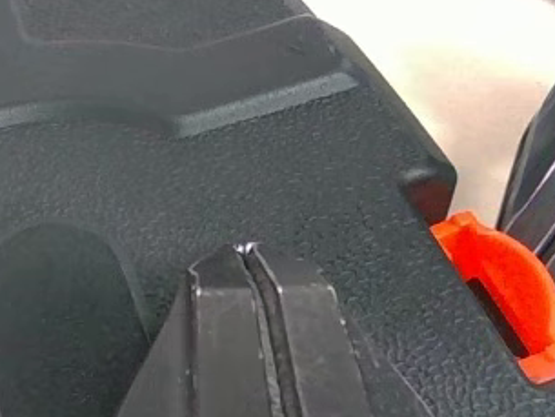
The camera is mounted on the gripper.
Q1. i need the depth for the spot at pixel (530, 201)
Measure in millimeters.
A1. About 135 mm

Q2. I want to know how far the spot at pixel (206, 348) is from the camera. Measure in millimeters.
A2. About 67 mm

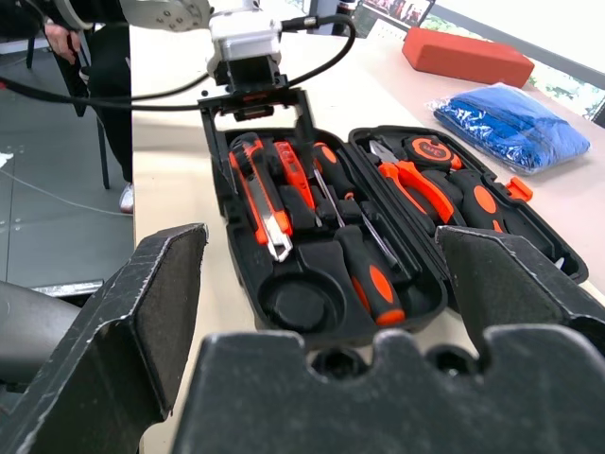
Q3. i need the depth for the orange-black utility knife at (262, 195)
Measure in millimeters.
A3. About 307 mm

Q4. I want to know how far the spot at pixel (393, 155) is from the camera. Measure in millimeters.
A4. About 402 mm

